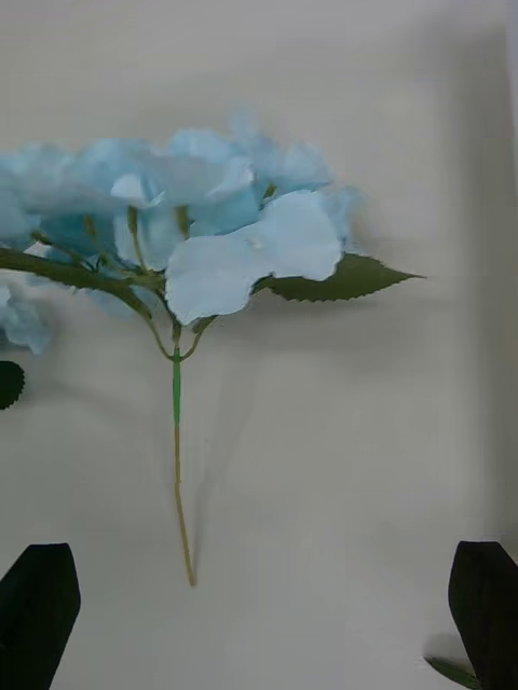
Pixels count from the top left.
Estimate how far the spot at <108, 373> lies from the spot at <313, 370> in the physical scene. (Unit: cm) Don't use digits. fourteen centimetres
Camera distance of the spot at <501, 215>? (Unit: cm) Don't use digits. twenty-two centimetres
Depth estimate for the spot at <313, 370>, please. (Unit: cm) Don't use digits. twenty-five centimetres
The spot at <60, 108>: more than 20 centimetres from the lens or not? yes
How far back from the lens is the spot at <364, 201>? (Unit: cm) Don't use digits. twenty-three centimetres
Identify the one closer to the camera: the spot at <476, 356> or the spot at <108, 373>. the spot at <476, 356>
